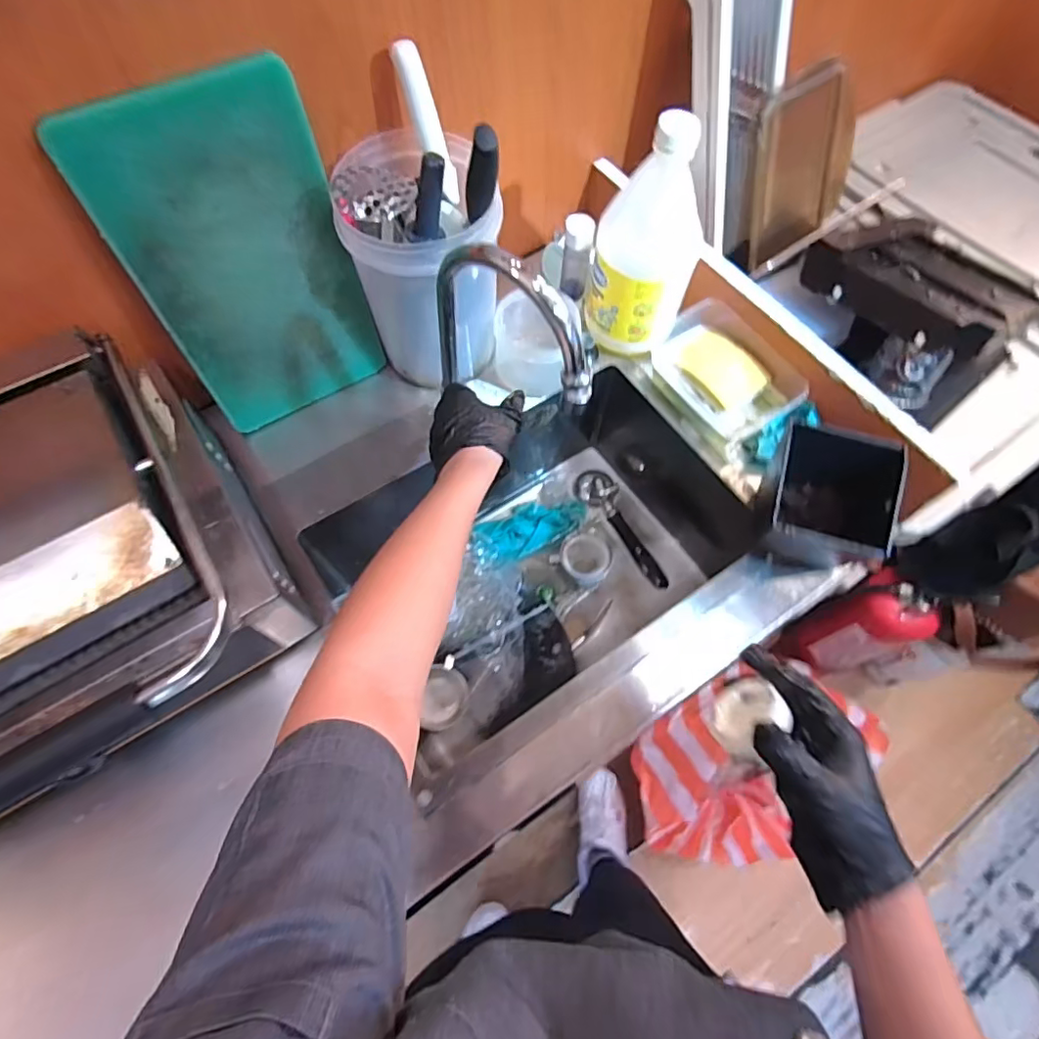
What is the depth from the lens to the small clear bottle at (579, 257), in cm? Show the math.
Opposite edges: (582, 212), (574, 301)
Real size parallel to the image plane ≈ 10.8 cm
Size in the image = √((582 − 574)² + (301 − 212)²) = 89 px
Focal length ≈ 570 px
Distance = focal length × real size / size in the image = 570 × 10.8 / 89 = 69.2 cm
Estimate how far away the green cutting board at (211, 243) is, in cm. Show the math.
Opposite edges: (160, 82), (273, 423)
Real size parallel to the image plane ≈ 36.3 cm
Size in the image = √((273 − 160)² + (423 − 82)²) = 359 px
Distance = focal length × real size / size in the image = 570 × 36.3 / 359 = 57.6 cm
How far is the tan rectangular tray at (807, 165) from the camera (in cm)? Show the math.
Opposite edges: (837, 60), (752, 270)
Real size parallel to the image plane ≈ 32.3 cm
Size in the image = √((837 − 752)² + (270 − 60)²) = 227 px
Distance = focal length × real size / size in the image = 570 × 32.3 / 227 = 81.1 cm
